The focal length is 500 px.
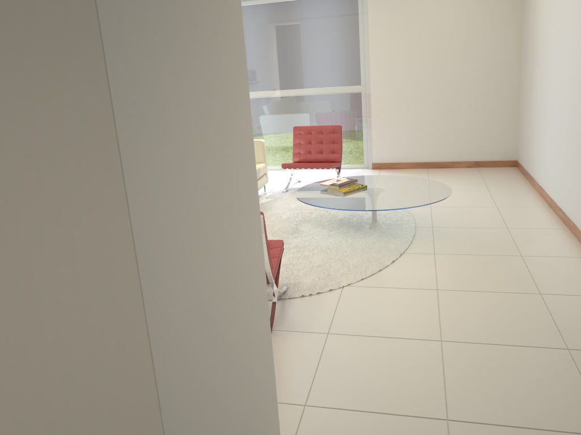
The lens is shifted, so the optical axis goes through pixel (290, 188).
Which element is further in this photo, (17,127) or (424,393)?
(424,393)

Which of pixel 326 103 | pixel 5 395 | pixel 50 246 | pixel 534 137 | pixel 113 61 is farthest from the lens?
pixel 326 103

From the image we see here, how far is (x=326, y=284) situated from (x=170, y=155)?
9.57 feet

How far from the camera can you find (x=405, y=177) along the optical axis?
5.43m

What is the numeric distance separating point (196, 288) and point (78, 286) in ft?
1.02

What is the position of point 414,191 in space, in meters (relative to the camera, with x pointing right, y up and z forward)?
(1.20, -0.04, 4.86)

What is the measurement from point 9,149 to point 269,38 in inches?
276

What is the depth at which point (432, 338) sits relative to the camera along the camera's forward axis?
10.1ft

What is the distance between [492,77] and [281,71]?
3.06m

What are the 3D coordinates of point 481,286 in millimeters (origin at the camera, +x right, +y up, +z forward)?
(1410, -732, 3709)

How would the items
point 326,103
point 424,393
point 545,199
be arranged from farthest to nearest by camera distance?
point 326,103, point 545,199, point 424,393

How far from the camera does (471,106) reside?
717 cm

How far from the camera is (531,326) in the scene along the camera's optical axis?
3.14 m

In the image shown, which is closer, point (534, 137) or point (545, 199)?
point (545, 199)

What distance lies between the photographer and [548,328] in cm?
311

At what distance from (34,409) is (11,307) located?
0.90 feet

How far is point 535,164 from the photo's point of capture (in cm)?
610

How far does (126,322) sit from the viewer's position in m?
1.08

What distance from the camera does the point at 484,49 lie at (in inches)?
273

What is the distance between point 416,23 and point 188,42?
643 centimetres

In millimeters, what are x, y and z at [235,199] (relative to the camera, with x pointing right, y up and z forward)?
(-175, -37, 1589)

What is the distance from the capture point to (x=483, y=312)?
3347 mm
